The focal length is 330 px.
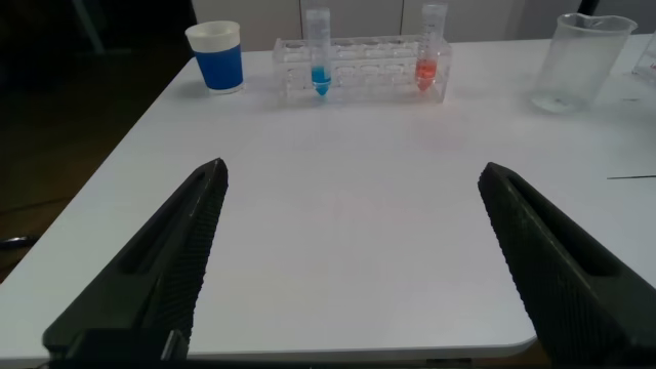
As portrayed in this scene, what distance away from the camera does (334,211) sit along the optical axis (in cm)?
31.2

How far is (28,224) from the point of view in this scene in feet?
4.598

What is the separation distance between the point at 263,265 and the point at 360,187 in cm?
12.7

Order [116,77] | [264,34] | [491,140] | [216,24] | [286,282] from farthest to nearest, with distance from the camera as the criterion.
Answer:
[116,77] > [264,34] > [216,24] > [491,140] > [286,282]

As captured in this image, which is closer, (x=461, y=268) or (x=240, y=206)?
(x=461, y=268)

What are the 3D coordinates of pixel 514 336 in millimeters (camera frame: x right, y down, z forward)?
(126, 101, 216)

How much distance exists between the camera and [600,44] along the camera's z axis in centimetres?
37.6

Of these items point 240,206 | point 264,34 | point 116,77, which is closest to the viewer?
point 240,206

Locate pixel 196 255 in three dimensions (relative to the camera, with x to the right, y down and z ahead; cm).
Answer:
(-3.4, 2.0, 9.0)

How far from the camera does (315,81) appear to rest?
0.455 m

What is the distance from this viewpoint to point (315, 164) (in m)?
0.370

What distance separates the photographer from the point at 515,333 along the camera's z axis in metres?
0.218

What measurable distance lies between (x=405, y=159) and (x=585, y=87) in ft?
0.846

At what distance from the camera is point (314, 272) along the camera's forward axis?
26.2 centimetres

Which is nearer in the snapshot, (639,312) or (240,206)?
(639,312)

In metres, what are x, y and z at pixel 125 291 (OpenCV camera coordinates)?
(-0.041, 0.022, 0.068)

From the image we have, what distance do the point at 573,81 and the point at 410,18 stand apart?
99.5cm

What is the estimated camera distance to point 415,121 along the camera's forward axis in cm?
43.2

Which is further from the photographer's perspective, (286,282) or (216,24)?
(216,24)

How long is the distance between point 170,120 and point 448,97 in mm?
397

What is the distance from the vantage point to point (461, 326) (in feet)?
0.733

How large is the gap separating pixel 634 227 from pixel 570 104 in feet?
0.683

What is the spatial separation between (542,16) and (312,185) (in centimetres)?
123.7
